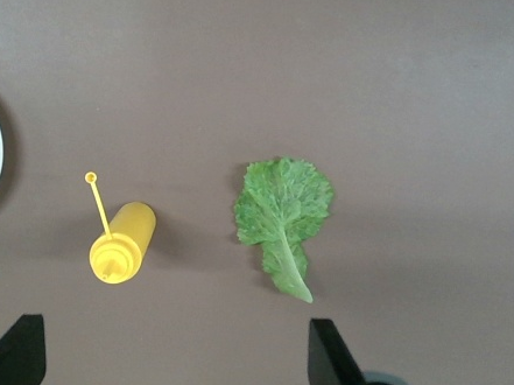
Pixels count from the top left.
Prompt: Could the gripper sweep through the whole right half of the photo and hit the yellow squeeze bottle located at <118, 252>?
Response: No

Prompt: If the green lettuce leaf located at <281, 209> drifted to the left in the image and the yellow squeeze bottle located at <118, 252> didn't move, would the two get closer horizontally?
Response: Yes

